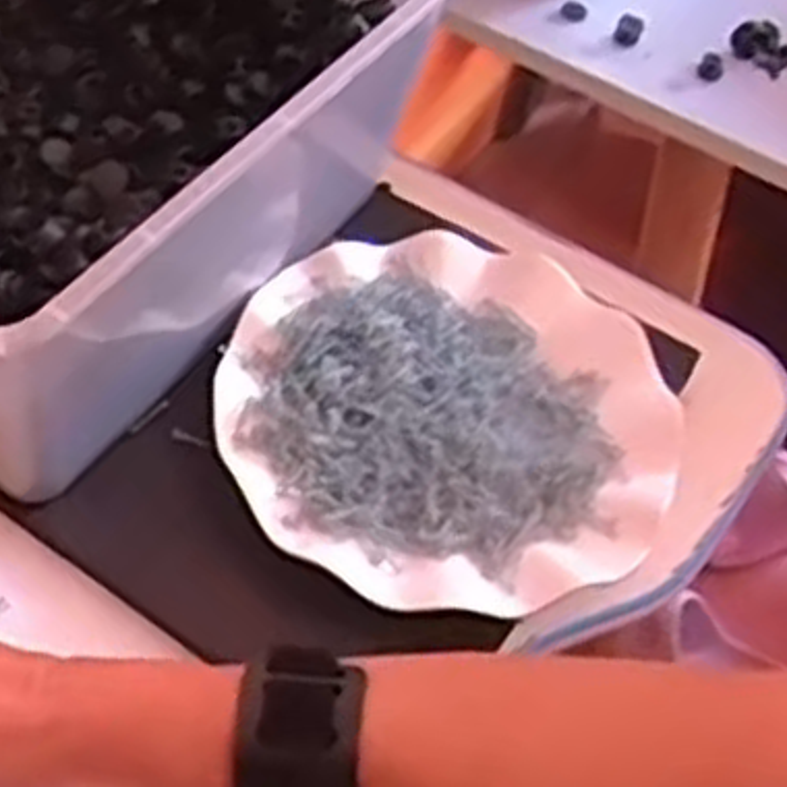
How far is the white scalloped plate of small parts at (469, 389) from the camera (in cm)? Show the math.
Edge pixels: (213, 417), (684, 417)
Actual size: about 19.6 cm
Size in pixels = 684 - 213 = 471 px
Focal length: about 1380 px
Depth = focal length * actual size / size in pixels = 1380 * 19.6 / 471 = 57.4 cm
